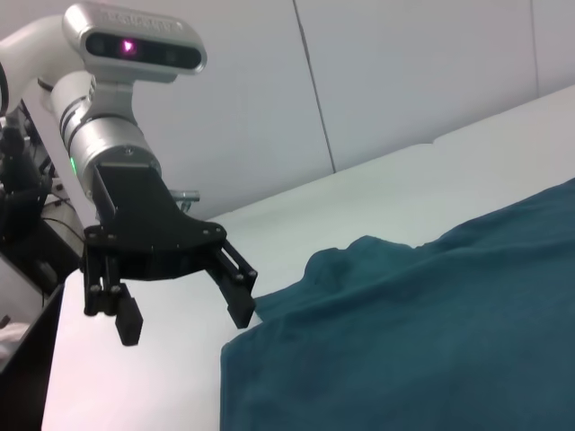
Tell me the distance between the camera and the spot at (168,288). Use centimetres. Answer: 66.9
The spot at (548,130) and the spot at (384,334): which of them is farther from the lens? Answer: spot at (548,130)
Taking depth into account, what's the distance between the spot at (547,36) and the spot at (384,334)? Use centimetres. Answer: 67.8
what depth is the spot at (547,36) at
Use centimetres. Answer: 90.2
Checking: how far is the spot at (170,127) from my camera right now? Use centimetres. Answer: 80.3
